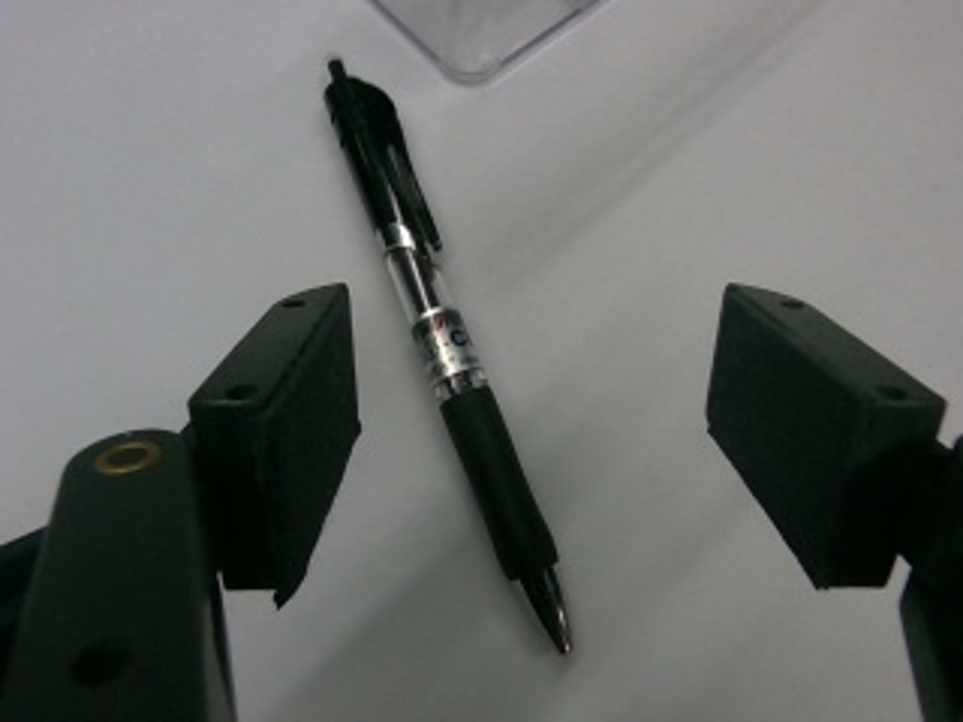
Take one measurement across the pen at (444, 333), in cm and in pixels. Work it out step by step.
Physical size: about 14.0 cm
Edges: (350, 80), (565, 655)
Apparent size = sqrt((565 - 350)^2 + (655 - 80)^2) = 614 px
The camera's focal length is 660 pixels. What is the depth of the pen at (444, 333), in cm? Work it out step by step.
Distance = focal length * physical size / apparent size = 660 * 14.0 / 614 = 15.0 cm
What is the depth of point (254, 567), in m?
0.08
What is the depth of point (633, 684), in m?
0.13
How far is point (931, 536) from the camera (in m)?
0.07
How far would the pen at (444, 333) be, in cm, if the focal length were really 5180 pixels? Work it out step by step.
Distance = focal length * physical size / apparent size = 5180 * 14.0 / 614 = 118.1 cm
